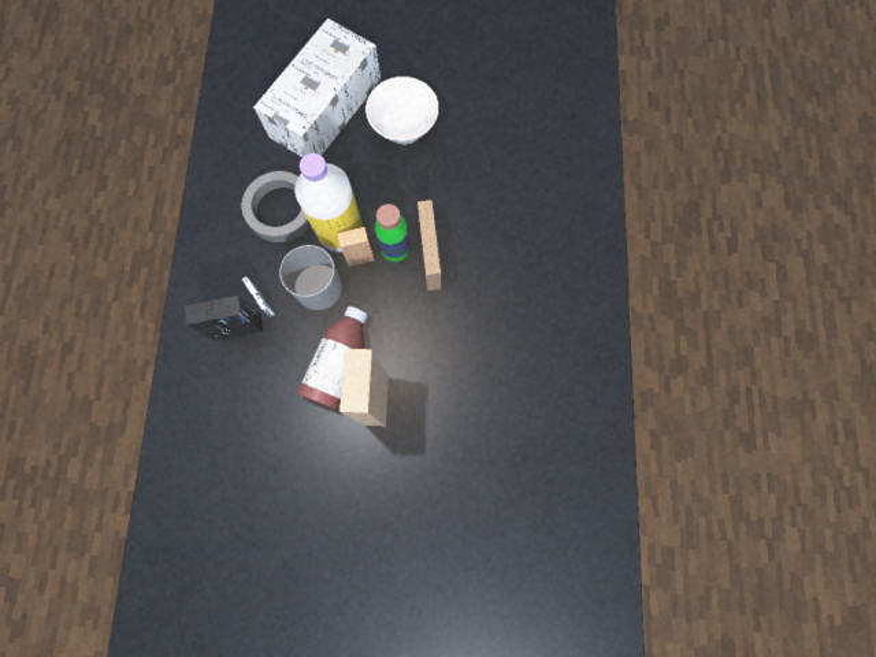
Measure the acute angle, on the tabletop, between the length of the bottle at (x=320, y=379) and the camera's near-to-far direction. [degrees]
24°
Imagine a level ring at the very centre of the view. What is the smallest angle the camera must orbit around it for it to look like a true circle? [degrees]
14°
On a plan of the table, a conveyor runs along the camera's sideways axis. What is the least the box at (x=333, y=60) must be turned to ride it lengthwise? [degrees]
57°
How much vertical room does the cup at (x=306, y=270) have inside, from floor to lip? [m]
0.068 meters
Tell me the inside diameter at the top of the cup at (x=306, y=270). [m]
0.070 meters
